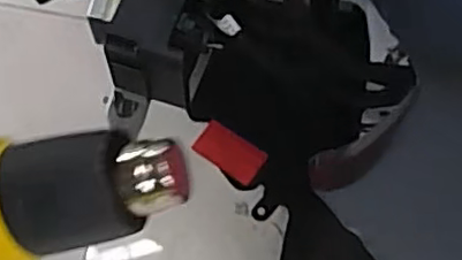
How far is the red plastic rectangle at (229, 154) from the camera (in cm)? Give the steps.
Opposite edges: (201, 132), (259, 172)
True size ≈ 10.1 cm
Size in pixels = √((259 - 201)² + (172 - 132)²) = 70 px
Focal length ≈ 710 px
Depth = focal length × true size / size in pixels = 710 × 10.1 / 70 = 102.4 cm
